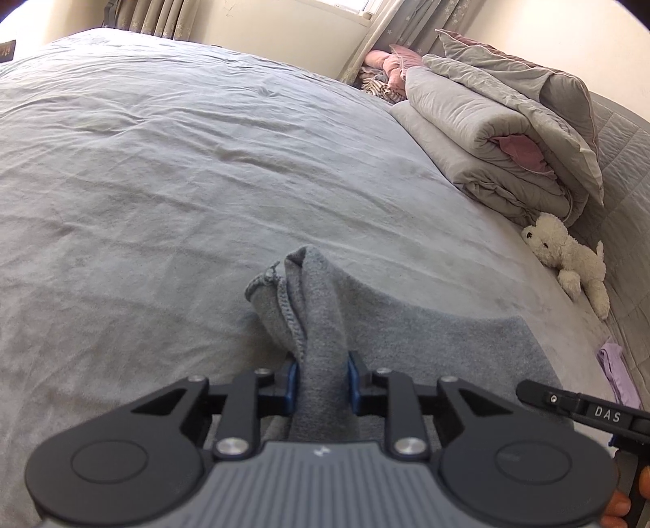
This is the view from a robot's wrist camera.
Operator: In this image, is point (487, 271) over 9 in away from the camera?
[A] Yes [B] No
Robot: A
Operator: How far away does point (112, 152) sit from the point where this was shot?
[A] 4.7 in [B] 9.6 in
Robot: B
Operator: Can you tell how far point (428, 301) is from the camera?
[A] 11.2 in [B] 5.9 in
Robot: A
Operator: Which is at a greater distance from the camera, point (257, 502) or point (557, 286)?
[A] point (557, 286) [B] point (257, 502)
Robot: A
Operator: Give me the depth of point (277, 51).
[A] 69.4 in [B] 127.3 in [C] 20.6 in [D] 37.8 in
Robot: A
